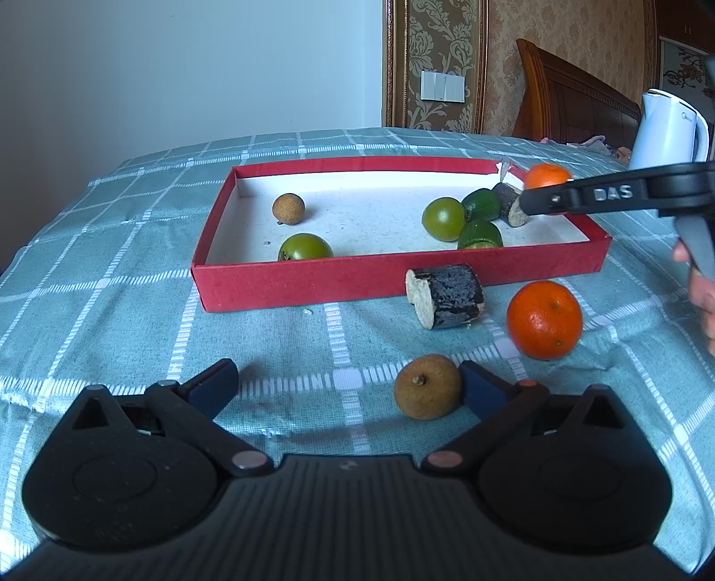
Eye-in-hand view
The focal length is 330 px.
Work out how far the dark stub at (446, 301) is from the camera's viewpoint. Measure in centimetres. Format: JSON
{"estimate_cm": 16.3}
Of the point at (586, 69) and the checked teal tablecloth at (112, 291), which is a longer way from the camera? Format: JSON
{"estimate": "point at (586, 69)"}
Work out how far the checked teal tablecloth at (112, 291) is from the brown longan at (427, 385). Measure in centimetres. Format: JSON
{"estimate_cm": 22.6}
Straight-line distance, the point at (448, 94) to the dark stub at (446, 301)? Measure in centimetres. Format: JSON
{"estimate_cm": 94.7}
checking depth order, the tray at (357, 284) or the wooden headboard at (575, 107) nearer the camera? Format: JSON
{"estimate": "tray"}
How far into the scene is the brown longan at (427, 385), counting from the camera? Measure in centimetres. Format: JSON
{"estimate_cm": 12.5}
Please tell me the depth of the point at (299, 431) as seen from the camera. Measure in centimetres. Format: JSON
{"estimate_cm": 13.0}
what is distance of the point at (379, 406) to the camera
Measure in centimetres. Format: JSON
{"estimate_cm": 14.1}
